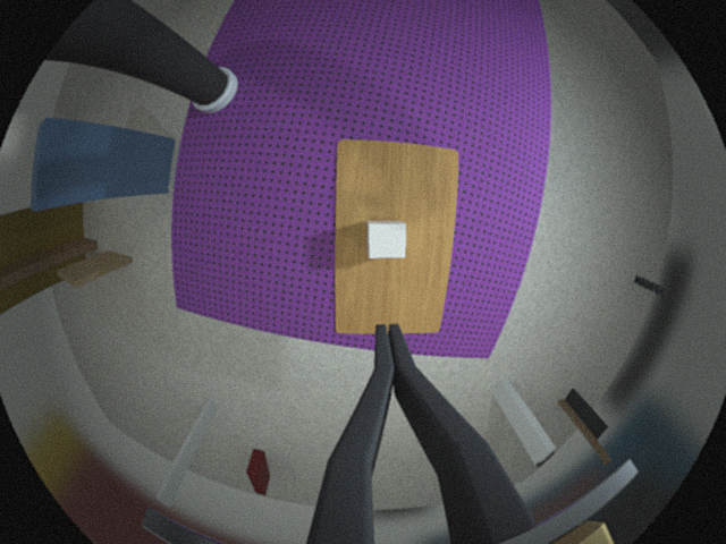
Which is nearer in depth, the spot at x=318, y=393 or the block at x=386, y=239?
Answer: the block at x=386, y=239
Which one is more distant from the lens: the spot at x=150, y=207 or the spot at x=403, y=14?
Answer: the spot at x=150, y=207
Is the spot at x=492, y=256 at less than 90 cm from the camera? (Y/N)
Answer: Y
Does the spot at x=125, y=209 or the spot at x=268, y=444 sit farther from the camera?
Answer: the spot at x=268, y=444
Depth estimate for the spot at x=204, y=351, please.
Answer: 149.3 cm
